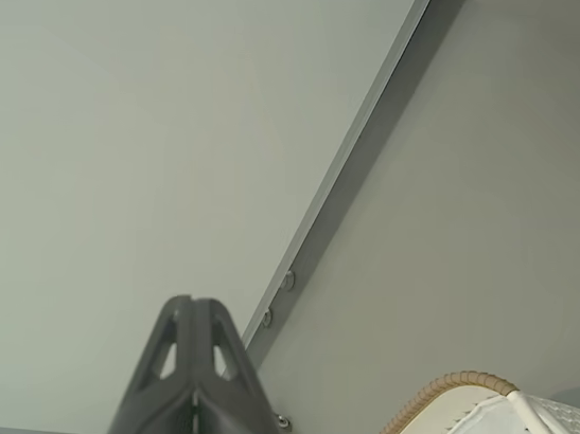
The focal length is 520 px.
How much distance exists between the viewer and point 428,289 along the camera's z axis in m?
0.686

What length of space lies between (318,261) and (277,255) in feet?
0.289

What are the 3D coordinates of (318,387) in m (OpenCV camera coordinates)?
(0.045, 0.267, 0.818)

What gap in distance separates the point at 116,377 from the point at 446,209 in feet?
1.932

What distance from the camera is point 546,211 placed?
58.4 centimetres

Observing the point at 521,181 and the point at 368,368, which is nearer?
the point at 521,181

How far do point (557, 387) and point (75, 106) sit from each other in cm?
60.1

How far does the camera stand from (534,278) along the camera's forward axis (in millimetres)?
572

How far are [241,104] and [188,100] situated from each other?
0.233ft

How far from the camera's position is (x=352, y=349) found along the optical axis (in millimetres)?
776

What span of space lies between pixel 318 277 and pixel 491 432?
17.37 inches

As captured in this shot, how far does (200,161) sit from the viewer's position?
0.722 m

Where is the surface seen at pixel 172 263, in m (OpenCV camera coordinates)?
(-0.179, 0.070, 0.784)

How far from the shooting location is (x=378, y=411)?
2.303 ft

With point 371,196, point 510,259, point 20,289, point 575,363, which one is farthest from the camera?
point 371,196

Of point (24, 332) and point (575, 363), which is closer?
point (575, 363)

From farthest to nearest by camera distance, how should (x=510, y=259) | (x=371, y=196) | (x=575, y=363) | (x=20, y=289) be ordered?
(x=371, y=196), (x=20, y=289), (x=510, y=259), (x=575, y=363)

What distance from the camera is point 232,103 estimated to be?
0.700 meters

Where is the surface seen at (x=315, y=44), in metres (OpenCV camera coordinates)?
(0.029, -0.217, 0.702)

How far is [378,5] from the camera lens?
708mm

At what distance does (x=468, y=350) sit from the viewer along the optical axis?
2.020 feet

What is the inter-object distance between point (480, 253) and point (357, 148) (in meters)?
0.277
